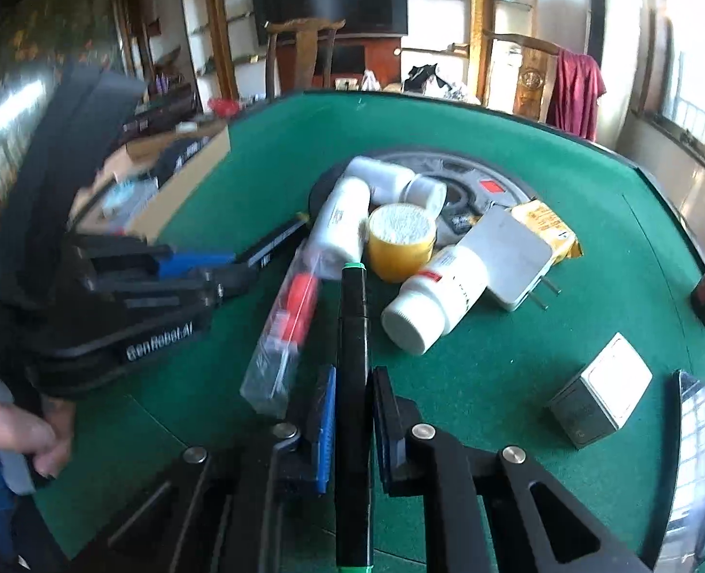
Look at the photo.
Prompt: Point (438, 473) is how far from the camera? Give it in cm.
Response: Approximately 6 centimetres

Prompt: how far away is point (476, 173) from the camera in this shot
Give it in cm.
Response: Approximately 28 centimetres

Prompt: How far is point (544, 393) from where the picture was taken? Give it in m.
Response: Approximately 0.12 metres

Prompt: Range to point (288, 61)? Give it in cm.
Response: Approximately 199 centimetres

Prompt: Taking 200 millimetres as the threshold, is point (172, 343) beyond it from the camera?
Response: No

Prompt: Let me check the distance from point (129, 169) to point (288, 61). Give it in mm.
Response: Approximately 2415 millimetres

